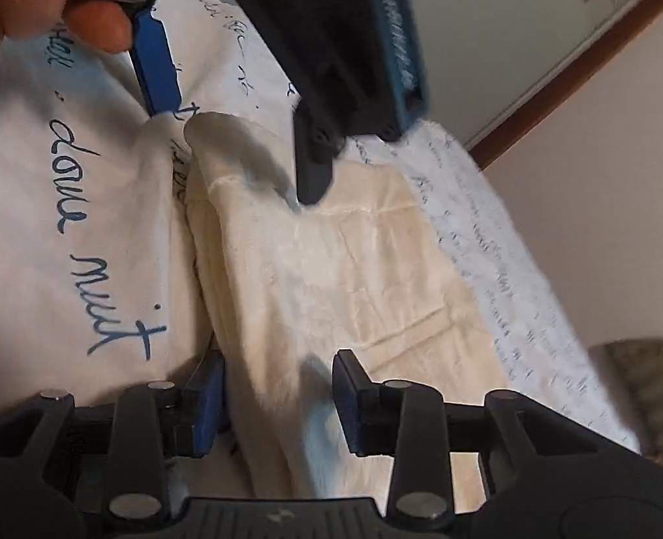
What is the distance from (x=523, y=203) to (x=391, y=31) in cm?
153.7

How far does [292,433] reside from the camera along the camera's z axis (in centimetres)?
12.5

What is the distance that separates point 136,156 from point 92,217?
0.041 meters

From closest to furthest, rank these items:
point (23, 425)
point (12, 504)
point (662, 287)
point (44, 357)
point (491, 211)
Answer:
point (12, 504), point (23, 425), point (44, 357), point (491, 211), point (662, 287)

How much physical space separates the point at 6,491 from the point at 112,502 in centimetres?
1.5

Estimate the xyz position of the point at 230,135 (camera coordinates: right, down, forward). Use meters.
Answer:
(-0.037, -0.050, 0.176)

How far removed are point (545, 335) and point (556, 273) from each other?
108.8 centimetres

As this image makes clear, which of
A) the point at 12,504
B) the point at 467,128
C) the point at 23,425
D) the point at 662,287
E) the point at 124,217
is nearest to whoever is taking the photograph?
the point at 12,504

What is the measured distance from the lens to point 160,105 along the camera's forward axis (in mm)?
189

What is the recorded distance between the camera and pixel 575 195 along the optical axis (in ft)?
4.618

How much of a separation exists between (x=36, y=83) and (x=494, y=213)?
21.32 inches

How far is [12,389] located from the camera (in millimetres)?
93

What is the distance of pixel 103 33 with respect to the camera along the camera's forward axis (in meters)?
0.134

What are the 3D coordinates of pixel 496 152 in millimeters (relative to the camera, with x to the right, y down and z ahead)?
(563, -387, 1547)

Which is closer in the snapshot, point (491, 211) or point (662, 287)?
point (491, 211)

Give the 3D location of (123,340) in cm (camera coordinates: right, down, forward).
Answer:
(-5.7, 2.0, 12.4)

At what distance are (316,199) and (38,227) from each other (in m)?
0.097

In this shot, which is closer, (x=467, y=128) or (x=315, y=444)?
(x=315, y=444)

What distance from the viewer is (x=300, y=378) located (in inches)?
5.45

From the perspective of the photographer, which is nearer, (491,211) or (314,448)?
(314,448)

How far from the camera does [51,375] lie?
4.05 inches

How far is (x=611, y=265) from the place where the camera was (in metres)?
1.326

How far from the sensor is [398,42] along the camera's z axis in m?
0.120
